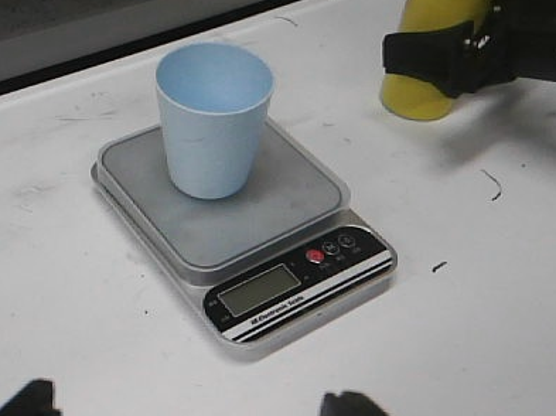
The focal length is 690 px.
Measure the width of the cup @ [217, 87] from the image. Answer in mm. 66 mm
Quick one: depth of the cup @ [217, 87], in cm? 46.8 cm
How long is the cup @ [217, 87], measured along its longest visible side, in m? 0.099 m
